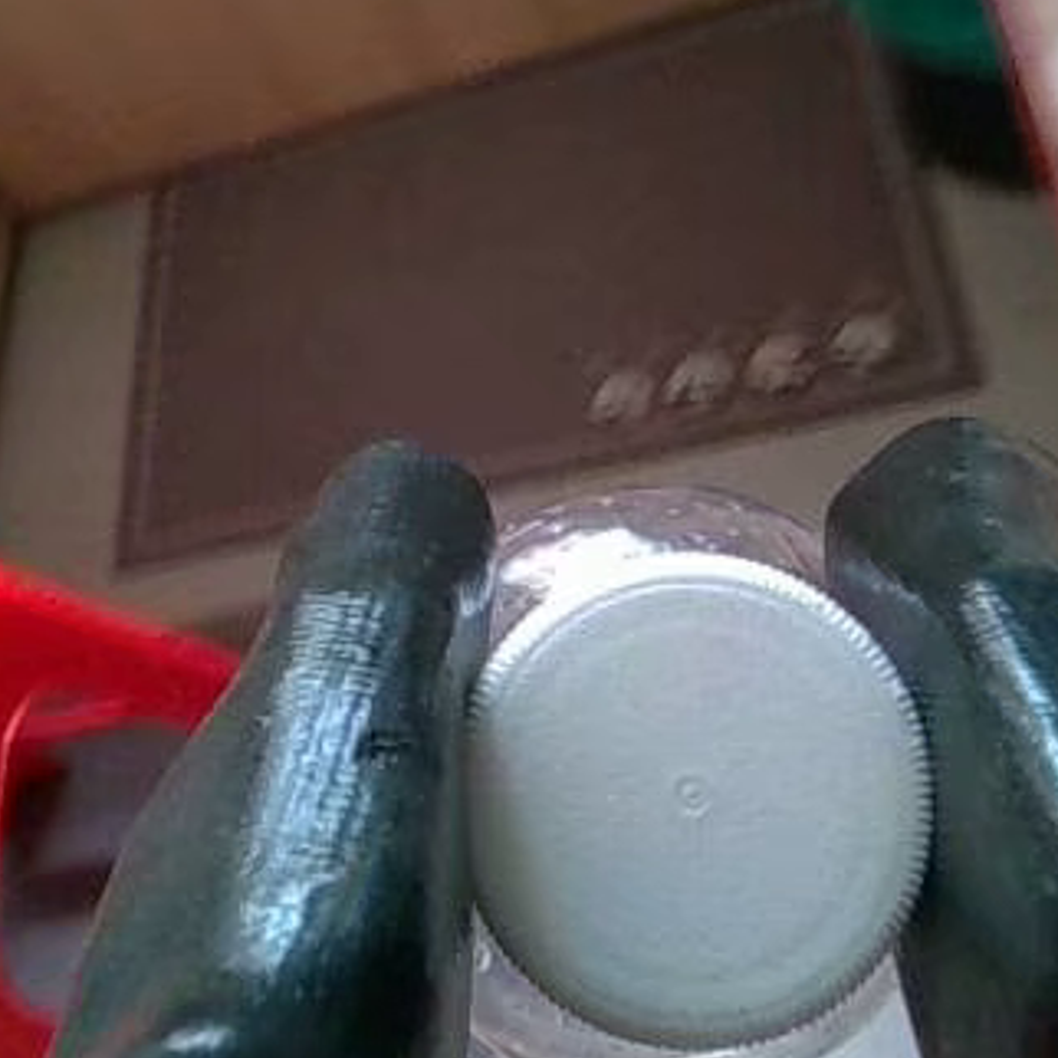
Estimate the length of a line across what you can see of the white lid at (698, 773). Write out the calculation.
Actual size ≈ 2.7 cm
Edges: (698, 553), (698, 1046)
Size in the image = 1046 − 553 = 493 px
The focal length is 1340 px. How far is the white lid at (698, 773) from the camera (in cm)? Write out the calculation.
Distance from the camera = focal length × actual size ÷ size in the image = 1340 × 2.7 ÷ 493 = 7.3 cm
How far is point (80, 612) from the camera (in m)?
0.736
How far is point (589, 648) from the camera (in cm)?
7.7
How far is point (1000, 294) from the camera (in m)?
1.021
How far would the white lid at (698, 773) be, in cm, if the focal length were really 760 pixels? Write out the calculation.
Distance from the camera = focal length × actual size ÷ size in the image = 760 × 2.7 ÷ 493 = 4.2 cm
